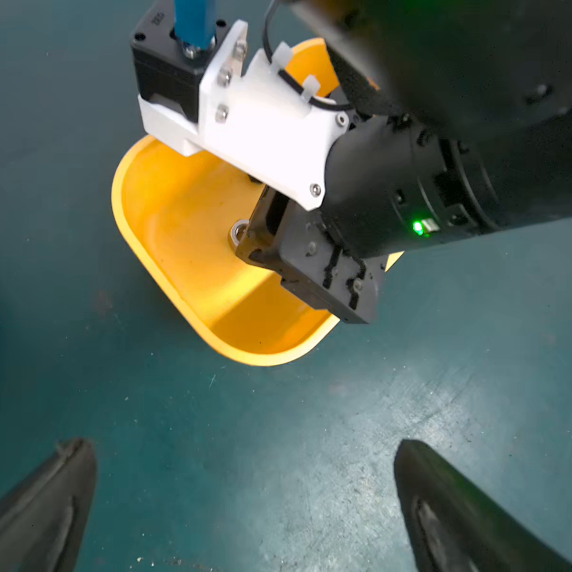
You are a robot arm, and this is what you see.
distance from fingertips to the silver nut at pixel column 223, row 78 ... 0.120 m
